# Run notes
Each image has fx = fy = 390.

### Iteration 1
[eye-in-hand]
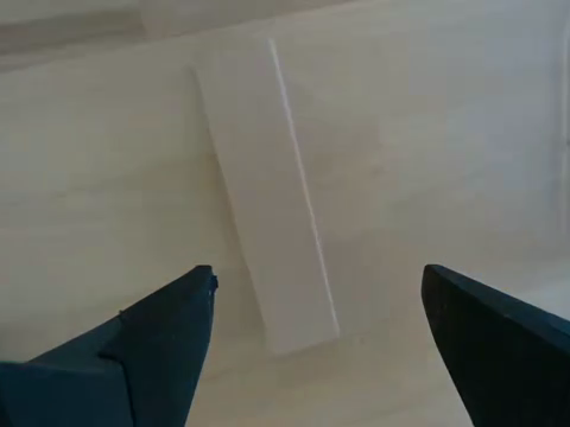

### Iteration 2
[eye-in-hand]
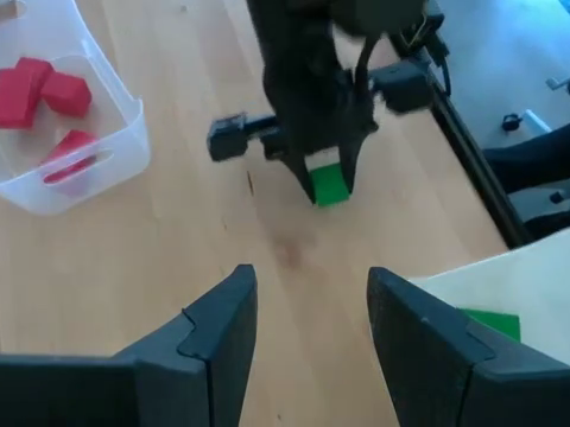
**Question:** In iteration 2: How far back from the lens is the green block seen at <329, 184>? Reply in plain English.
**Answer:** The estimated depth of the green block seen at <329, 184> from the camera is 14.3 in.

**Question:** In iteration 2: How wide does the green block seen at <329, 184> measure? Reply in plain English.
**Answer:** The green block seen at <329, 184> is roughly 1.2 in across.

